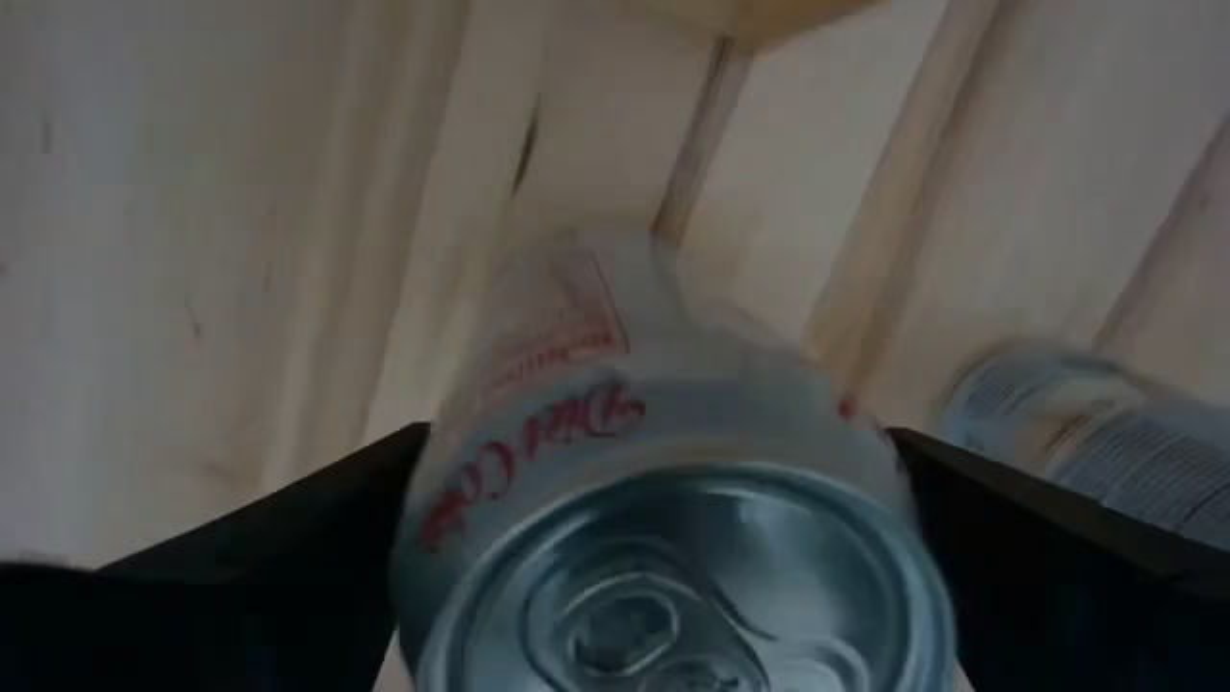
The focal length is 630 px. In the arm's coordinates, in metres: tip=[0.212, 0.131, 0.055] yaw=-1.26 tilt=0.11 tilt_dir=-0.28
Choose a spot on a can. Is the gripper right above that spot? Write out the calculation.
Can: pixel (660, 544)
Going straight down, the gripper lands at: (677, 460)
Gap right in the picture ≈ -0.008 m
Gap up in the picture ≈ 0.008 m (as if seen from straight overhead; perspective puts the point's pixel below the landing spot)
Picture right, in the arm's axes = (cos(yaw), sin(yaw)) = (cos(-1.26), sin(-1.26)) = (0.306, -0.952)
Picture up, in the arm's axes = (-sin(yaw), cos(yaw)) = (0.952, 0.306)
Move = gap right × picture right + gap up × picture up = -0.008 × (0.306, -0.952) + 0.008 × (0.952, 0.306) = (0.005, 0.010) m
Target = tip + move = (0.212, 0.131) + (0.005, 0.010) = (0.217, 0.141) m
Length of the move = √(0.005² + 0.010²) = 0.011 m
Lined up (within 0.02 m)? 0.011 < 0.02, so yes
